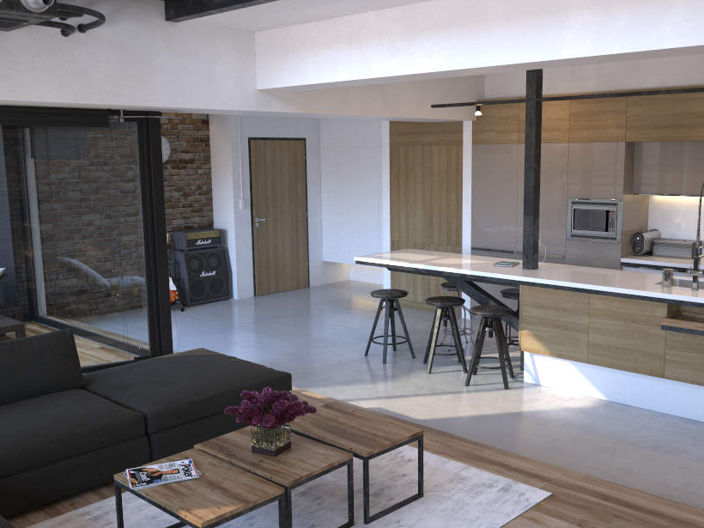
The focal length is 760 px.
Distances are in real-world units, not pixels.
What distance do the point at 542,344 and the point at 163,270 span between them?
315 cm

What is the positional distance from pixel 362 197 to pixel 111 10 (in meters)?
5.55

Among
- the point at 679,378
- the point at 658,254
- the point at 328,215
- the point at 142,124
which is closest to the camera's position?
the point at 679,378

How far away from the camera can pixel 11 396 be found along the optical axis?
4255 millimetres

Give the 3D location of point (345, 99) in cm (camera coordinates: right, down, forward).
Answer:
(-6, -149, 694)

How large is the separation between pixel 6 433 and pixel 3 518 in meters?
0.91

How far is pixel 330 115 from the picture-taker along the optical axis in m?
7.06

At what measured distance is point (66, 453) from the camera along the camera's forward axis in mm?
3799

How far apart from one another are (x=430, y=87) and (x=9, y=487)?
558 cm

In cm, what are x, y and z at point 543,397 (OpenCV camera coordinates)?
(151, 105, 591)

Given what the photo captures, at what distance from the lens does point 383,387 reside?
624 centimetres

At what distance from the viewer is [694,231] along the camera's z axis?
739cm

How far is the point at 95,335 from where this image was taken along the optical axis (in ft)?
20.3

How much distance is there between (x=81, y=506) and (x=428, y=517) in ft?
5.59

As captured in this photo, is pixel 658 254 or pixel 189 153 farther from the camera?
pixel 189 153

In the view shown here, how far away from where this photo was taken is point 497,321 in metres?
6.18

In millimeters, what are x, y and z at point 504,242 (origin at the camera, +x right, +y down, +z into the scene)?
(1671, -235, 8283)

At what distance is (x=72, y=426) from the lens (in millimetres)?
3881

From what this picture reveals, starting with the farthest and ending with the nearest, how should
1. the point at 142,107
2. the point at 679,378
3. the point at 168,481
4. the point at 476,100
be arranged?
the point at 476,100, the point at 142,107, the point at 679,378, the point at 168,481

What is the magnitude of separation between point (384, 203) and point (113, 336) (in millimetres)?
4200

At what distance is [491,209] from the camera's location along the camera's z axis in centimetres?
836

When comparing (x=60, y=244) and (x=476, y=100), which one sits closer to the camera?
(x=60, y=244)

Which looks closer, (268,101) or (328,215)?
(268,101)
